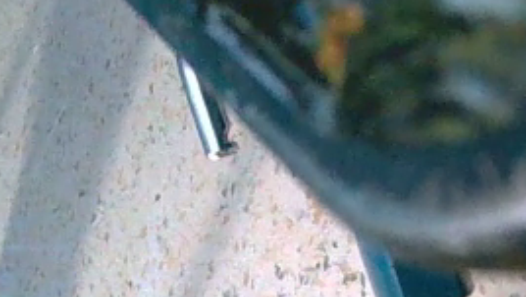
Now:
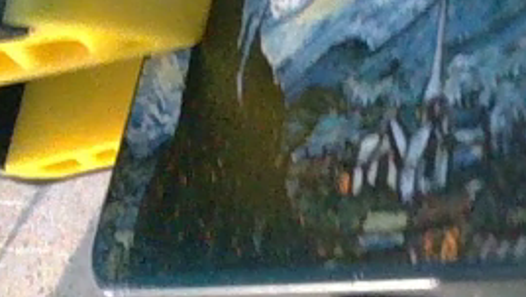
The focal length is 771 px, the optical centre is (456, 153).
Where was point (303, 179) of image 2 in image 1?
moved
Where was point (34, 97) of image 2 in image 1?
out of view
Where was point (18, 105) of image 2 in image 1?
out of view
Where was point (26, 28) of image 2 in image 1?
out of view
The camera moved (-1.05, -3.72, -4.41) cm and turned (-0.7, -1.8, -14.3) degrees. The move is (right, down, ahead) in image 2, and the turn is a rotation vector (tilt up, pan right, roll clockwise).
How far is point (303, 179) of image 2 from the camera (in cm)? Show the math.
Same point in image 1: it moved, so can't triangulate
Estimated depth ≈ 11.6 cm
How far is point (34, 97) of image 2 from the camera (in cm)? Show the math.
Same point in image 1: out of view, so can't triangulate
Estimated depth ≈ 20.2 cm
